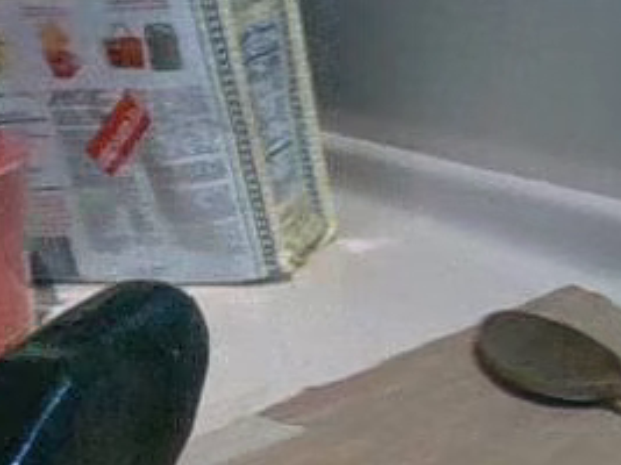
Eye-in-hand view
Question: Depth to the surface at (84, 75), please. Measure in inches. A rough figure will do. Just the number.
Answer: 16

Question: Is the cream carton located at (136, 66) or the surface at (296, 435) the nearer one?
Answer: surface at (296, 435)

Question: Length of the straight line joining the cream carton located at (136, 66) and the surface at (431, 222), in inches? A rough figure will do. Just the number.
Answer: 7

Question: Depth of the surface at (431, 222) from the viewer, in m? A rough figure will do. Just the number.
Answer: 0.48

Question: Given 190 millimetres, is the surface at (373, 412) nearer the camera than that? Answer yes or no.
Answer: no

